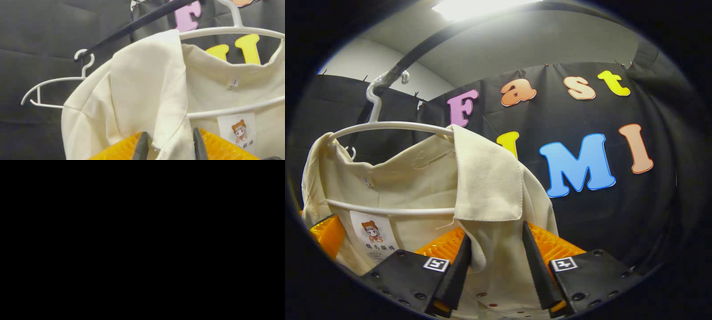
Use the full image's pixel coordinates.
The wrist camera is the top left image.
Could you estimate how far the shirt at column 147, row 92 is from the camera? About 154 millimetres.
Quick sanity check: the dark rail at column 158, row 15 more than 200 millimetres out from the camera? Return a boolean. True
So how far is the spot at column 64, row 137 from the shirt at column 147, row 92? About 118 millimetres.
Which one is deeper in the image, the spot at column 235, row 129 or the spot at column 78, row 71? The spot at column 78, row 71.
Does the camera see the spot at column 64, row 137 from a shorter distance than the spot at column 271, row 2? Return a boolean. True
